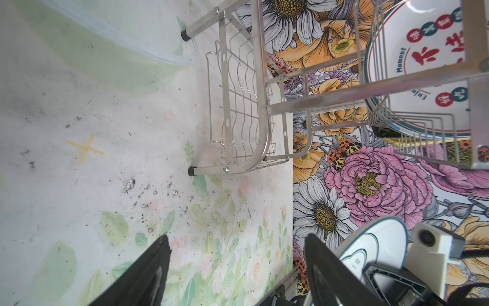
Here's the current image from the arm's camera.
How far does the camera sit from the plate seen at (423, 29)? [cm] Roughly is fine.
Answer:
The z-distance from the camera to the plate seen at (423, 29) is 24 centimetres.
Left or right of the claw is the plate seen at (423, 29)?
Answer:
In the photo, the plate seen at (423, 29) is found to the right of the gripper.
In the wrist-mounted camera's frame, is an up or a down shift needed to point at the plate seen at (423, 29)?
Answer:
To be aimed dead at the plate seen at (423, 29), I should move in my camera view up.
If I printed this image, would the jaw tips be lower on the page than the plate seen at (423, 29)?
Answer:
Yes.
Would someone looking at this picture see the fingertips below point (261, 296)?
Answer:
No.
